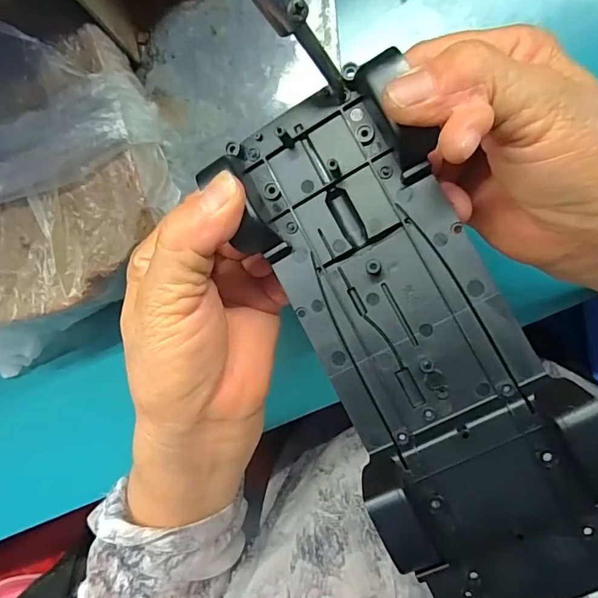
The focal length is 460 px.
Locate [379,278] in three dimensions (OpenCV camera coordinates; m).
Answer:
(0.030, -0.007, 0.172)

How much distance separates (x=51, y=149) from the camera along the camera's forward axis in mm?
214

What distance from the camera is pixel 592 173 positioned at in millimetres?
151

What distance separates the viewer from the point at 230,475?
0.23m

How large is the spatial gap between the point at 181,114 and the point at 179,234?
0.499 ft

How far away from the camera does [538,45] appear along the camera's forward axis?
16.1 cm

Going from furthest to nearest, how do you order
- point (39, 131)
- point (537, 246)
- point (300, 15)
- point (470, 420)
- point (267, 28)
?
point (267, 28)
point (39, 131)
point (537, 246)
point (470, 420)
point (300, 15)

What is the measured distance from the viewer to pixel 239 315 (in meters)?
0.20

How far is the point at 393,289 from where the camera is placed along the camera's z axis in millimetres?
171

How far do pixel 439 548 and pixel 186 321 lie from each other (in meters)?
0.12

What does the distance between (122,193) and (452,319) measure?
0.541 ft

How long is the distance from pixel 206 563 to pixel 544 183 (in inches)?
9.80

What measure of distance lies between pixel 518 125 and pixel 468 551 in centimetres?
14.3

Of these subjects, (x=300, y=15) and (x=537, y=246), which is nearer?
(x=300, y=15)

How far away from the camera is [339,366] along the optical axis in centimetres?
17.4

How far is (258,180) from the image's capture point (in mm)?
183

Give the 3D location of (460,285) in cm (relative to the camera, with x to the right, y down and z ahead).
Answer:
(5.8, -0.4, 16.5)

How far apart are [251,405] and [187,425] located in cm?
2.9

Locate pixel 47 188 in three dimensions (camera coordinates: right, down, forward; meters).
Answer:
(-0.122, -0.053, 0.223)

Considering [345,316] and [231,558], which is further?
[231,558]

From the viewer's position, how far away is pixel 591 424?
14.2 centimetres

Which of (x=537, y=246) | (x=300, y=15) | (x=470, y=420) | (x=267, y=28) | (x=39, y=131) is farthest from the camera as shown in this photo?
(x=267, y=28)
